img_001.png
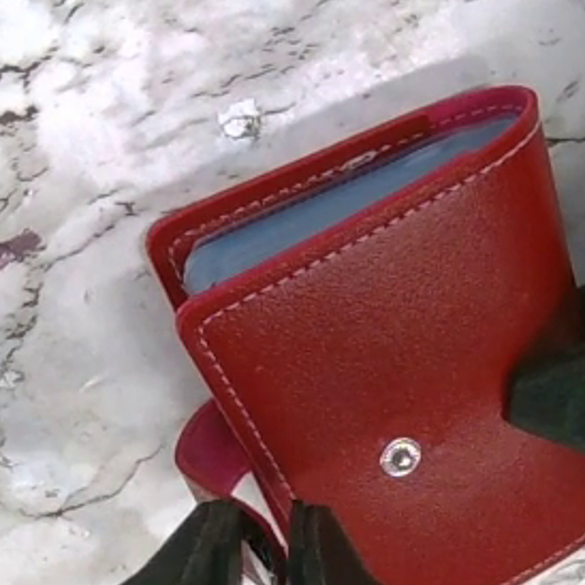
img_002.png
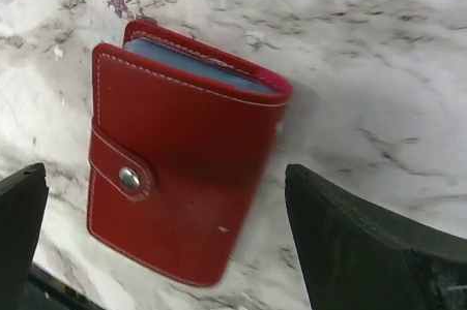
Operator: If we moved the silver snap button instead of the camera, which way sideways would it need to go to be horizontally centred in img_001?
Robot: left
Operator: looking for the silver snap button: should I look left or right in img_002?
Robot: left
